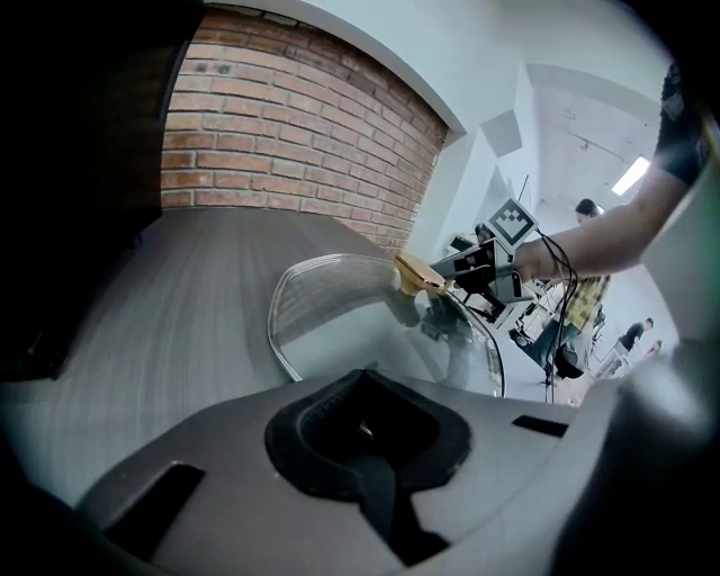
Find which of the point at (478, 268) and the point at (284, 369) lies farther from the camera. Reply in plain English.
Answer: Measured from the camera, the farther of the point at (478, 268) and the point at (284, 369) is the point at (478, 268).
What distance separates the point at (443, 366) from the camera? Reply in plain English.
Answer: The point at (443, 366) appears at a camera distance of 157 millimeters.
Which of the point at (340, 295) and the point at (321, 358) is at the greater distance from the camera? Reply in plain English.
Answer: Of the pair the point at (340, 295) and the point at (321, 358), the one farther out is the point at (340, 295).
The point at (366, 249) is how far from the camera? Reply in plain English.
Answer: The point at (366, 249) has a depth from the camera of 416 millimeters.
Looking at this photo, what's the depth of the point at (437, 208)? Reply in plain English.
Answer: The point at (437, 208) has a depth from the camera of 881 millimeters.
